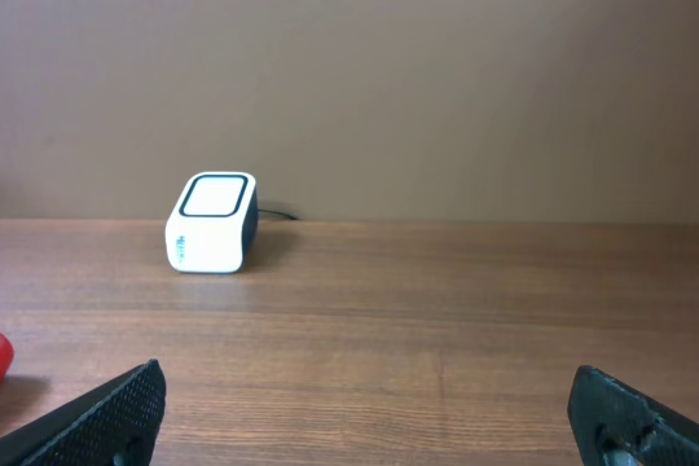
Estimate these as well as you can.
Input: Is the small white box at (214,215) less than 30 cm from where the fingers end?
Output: No
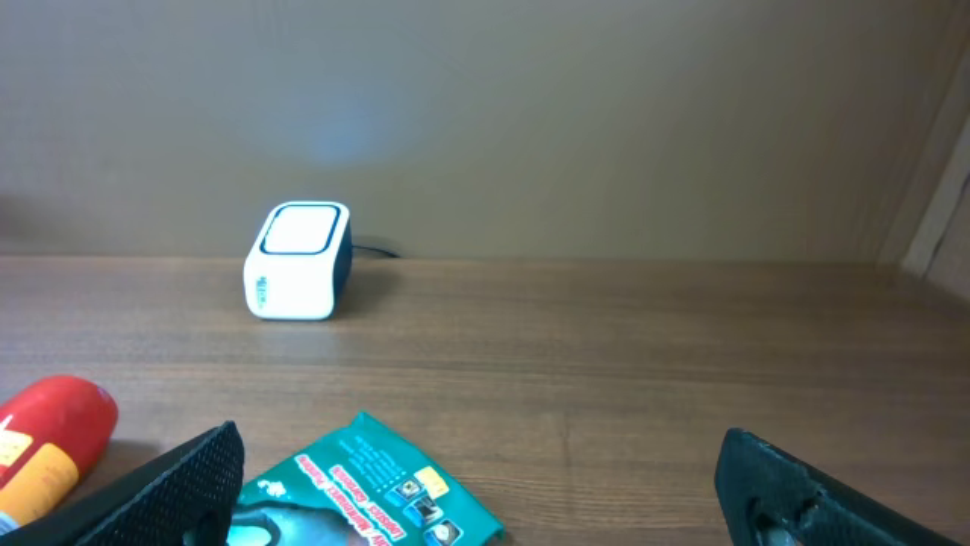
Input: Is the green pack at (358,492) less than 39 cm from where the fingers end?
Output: Yes
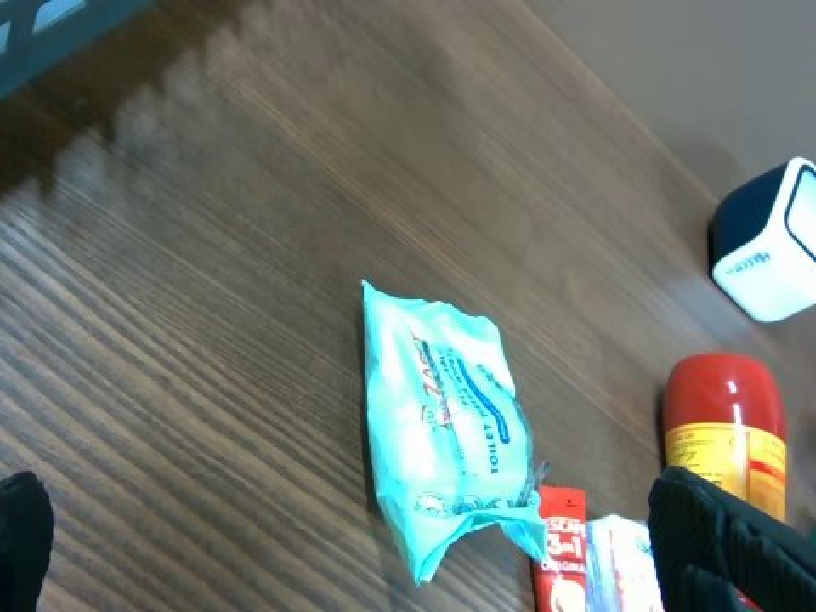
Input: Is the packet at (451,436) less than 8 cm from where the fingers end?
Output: No
